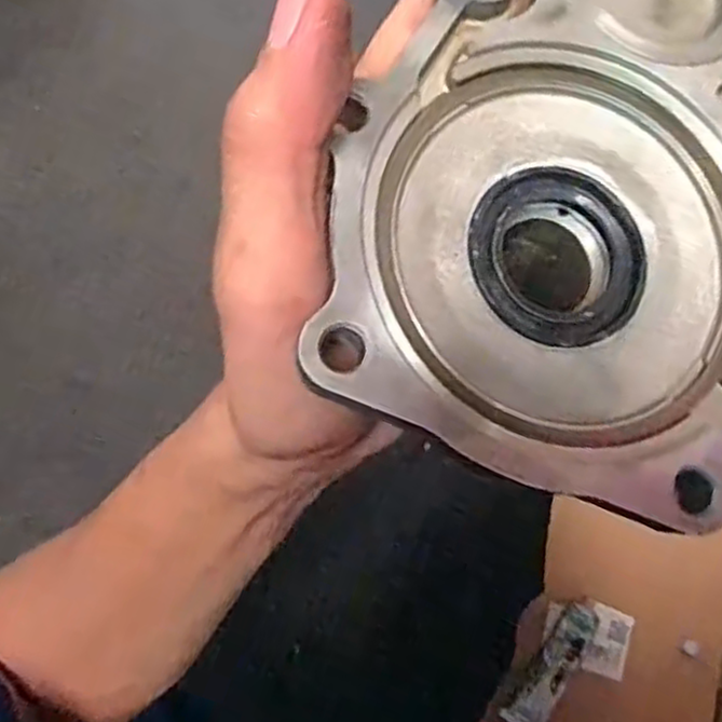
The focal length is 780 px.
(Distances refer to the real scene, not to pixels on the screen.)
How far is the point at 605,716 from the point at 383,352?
26.63 inches

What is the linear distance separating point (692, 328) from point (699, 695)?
0.67m

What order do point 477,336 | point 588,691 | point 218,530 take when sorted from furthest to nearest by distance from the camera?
1. point 588,691
2. point 218,530
3. point 477,336

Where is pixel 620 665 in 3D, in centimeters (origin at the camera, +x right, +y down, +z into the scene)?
(24.2, 27.7, 72.4)

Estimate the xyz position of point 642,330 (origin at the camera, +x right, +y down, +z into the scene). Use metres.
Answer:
(0.067, -0.008, 0.180)

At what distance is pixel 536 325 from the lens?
0.584ft

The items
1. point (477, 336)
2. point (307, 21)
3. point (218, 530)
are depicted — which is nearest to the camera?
point (307, 21)

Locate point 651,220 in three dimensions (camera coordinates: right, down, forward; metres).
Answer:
(0.072, -0.035, 0.186)

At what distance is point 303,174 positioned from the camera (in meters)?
0.15

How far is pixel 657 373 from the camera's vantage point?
17.6cm

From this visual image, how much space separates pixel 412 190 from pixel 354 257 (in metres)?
0.03

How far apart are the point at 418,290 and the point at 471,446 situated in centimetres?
3.7

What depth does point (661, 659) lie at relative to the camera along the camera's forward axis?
0.72 metres

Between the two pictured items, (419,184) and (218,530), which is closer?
(419,184)

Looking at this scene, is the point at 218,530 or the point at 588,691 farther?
the point at 588,691

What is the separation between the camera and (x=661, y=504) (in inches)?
6.36

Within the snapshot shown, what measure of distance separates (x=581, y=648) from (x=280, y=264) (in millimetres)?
666

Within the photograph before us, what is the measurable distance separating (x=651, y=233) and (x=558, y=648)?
2.040 feet

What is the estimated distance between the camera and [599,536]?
75.2 centimetres

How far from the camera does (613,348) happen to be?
0.18 m

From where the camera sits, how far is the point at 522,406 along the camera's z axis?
0.559 ft

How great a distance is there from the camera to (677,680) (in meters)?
0.72

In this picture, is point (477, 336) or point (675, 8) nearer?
point (477, 336)
